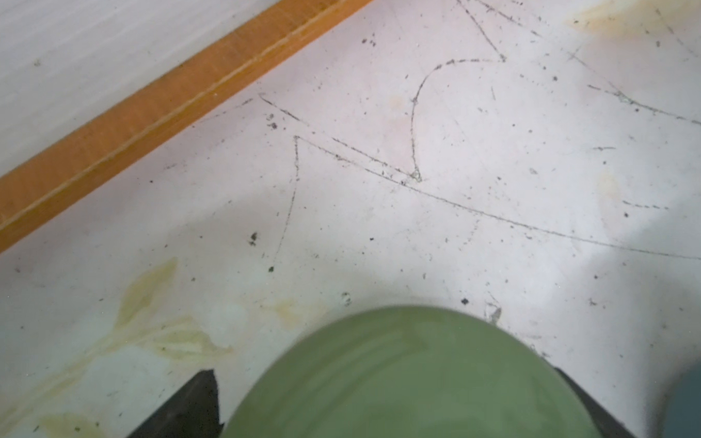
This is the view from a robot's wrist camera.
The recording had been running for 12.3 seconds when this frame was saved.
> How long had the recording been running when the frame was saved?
It had been running for 12.3 seconds.
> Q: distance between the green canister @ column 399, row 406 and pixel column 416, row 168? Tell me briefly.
approx 10.8cm
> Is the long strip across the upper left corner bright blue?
No, that strip is orange-brown.
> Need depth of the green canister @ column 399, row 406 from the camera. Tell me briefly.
Estimated at 5.4cm.
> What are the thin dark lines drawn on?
The thin dark lines are on the pale, speckled surface.
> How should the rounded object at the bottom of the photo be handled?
Grip it gently and evenly around its sides so that it doesn't slip or tip.
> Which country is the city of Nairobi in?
Nairobi is in Kenya.
